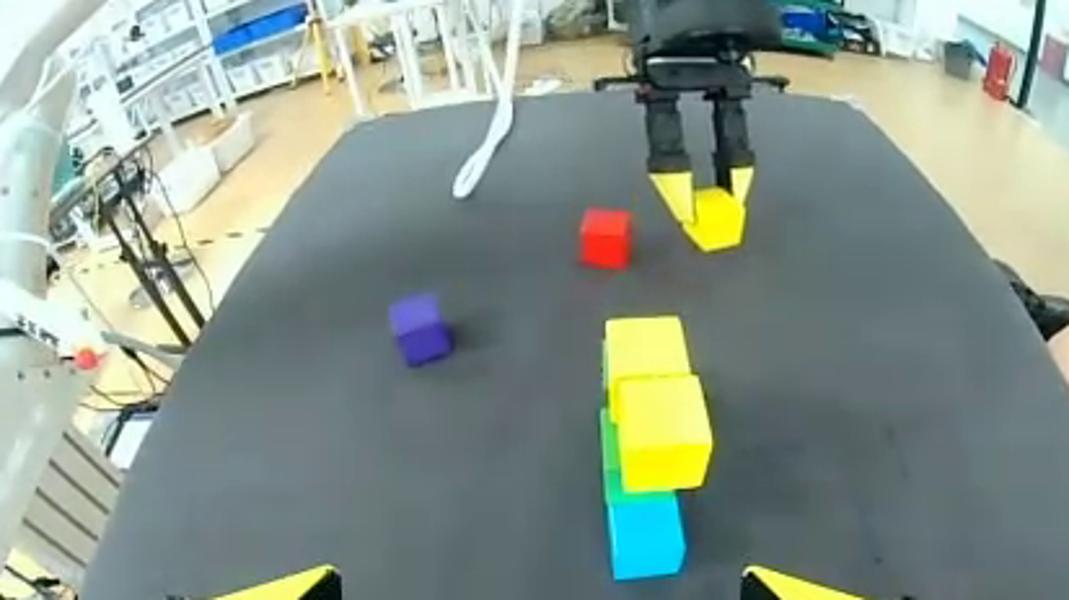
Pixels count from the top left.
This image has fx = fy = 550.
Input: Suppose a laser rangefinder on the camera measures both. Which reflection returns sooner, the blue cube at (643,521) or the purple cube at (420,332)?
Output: the blue cube
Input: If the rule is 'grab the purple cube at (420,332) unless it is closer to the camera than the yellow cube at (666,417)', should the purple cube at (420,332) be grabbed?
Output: yes
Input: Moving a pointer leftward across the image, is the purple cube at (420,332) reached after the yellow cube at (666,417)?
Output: yes
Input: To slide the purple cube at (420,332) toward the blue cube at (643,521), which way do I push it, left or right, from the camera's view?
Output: right
